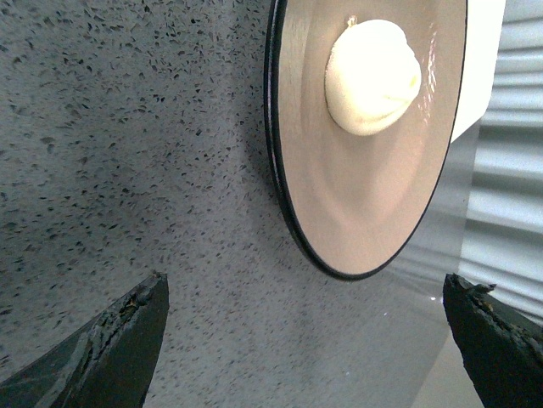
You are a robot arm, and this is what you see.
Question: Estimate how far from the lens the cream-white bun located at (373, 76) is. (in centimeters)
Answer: It's about 16.0 cm away.

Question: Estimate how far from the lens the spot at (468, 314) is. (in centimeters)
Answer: It's about 8.8 cm away.

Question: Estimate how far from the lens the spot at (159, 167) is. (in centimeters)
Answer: It's about 14.3 cm away.

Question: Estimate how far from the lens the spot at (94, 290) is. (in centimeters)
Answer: It's about 13.4 cm away.

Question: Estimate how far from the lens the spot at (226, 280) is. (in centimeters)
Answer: It's about 18.8 cm away.

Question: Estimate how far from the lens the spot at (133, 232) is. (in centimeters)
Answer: It's about 14.1 cm away.

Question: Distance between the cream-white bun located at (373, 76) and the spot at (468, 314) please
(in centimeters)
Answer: ~11.6 cm

